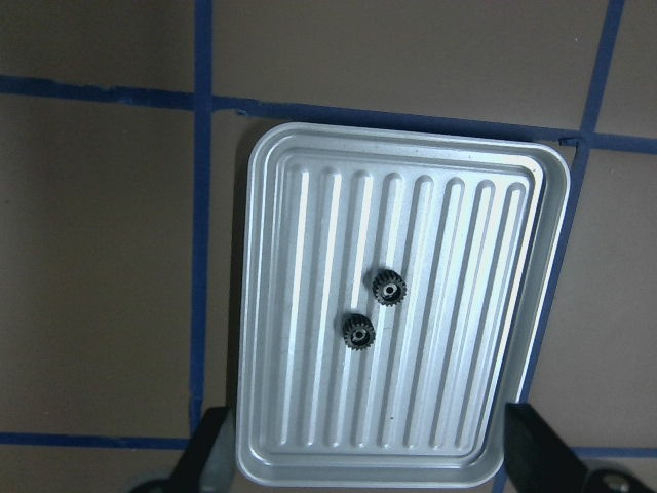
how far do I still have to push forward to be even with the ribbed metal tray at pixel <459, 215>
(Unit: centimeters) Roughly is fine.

16

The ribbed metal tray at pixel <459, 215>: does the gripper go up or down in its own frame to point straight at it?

up

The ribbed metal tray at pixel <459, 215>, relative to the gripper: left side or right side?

right

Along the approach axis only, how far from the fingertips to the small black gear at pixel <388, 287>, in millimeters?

156

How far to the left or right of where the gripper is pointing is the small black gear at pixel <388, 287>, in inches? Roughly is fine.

1 right

